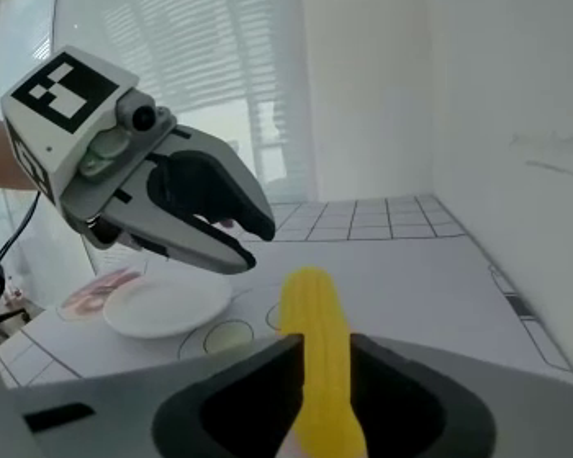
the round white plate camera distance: 26 cm
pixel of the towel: not in frame
